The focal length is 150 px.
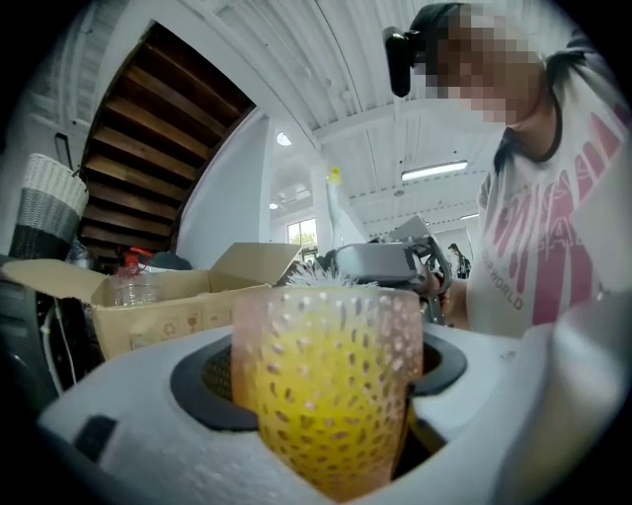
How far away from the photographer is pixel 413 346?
0.061 meters

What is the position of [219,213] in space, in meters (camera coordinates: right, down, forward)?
(-0.882, -0.320, 1.154)

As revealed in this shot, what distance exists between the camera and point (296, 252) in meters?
0.693

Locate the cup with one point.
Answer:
(331, 386)

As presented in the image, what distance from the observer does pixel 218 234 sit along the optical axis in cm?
110.6

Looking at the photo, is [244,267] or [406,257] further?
[244,267]

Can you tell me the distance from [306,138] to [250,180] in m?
0.889

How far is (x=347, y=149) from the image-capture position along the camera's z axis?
1.901m

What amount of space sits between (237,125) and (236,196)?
0.828 metres

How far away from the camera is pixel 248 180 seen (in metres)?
1.042

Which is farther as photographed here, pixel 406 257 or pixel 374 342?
pixel 406 257

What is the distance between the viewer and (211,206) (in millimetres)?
1256

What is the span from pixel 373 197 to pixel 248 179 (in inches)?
104.78

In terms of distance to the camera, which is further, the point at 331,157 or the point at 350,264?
the point at 331,157

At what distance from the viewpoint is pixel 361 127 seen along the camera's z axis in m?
1.387

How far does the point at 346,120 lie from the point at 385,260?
2.050m

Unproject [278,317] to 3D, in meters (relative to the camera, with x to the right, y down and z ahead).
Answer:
(-0.019, 0.032, 0.065)

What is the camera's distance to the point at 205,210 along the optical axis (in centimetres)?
130.6
